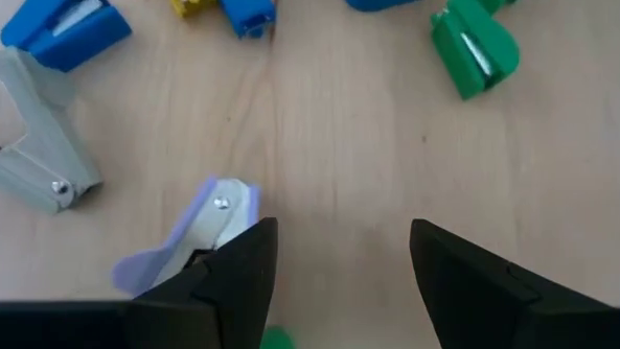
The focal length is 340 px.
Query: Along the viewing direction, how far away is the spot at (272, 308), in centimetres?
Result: I'd estimate 12.6 cm.
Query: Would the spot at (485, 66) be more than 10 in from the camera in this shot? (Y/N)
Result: N.
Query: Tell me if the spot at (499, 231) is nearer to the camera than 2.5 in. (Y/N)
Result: N.
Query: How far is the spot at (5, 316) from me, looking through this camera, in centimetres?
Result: About 3.5 cm.
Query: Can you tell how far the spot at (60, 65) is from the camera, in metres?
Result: I'd say 0.133 m.
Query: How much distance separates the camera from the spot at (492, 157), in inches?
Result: It's roughly 5.5 in from the lens.
